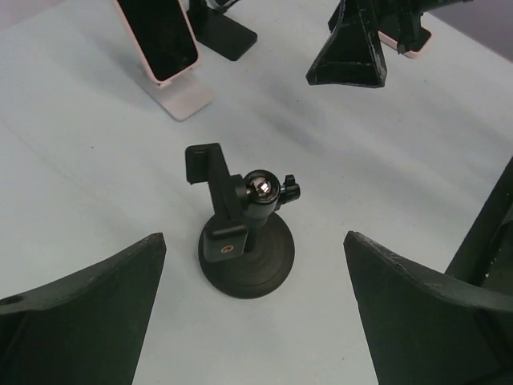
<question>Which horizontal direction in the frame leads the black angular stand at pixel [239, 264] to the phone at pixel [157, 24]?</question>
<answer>left</answer>
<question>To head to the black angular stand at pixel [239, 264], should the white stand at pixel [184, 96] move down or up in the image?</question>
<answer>down</answer>
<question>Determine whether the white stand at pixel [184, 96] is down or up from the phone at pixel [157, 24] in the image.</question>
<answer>down</answer>
